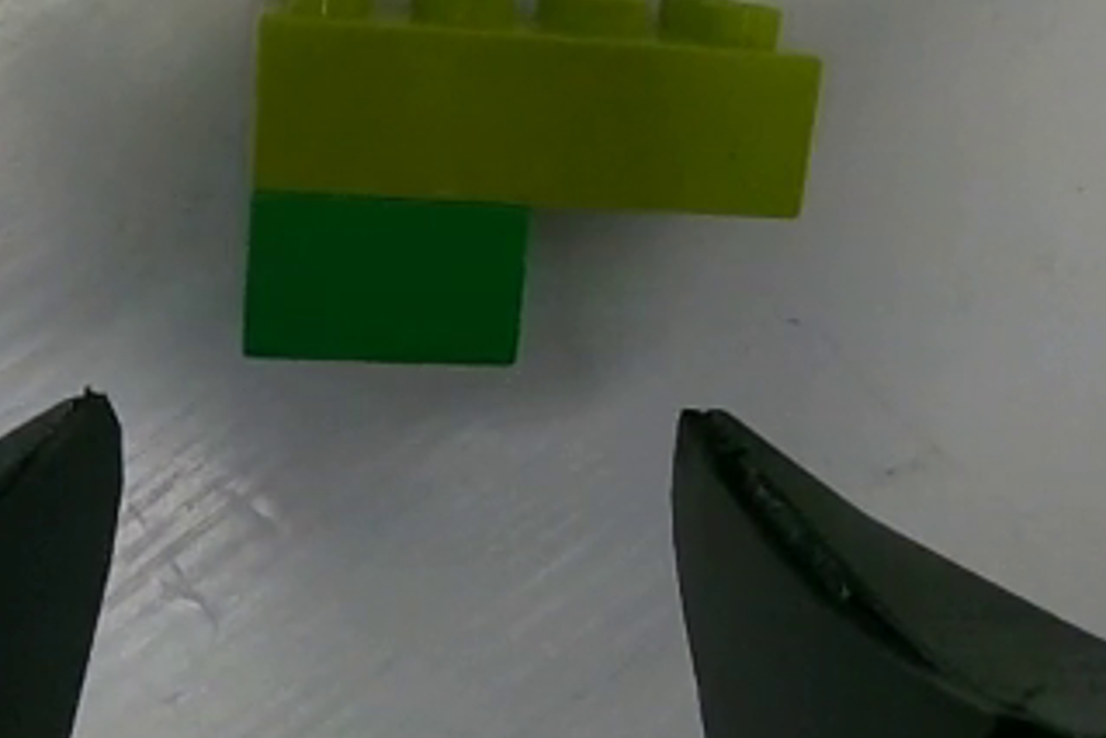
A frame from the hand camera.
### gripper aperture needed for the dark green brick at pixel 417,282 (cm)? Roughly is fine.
2 centimetres

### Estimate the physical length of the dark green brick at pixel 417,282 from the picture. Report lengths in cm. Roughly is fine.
3 centimetres

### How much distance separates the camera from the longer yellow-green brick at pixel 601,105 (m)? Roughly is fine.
0.15 metres

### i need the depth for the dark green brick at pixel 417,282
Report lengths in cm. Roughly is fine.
15 centimetres

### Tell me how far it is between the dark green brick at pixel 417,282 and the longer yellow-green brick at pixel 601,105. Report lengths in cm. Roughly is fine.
3 centimetres

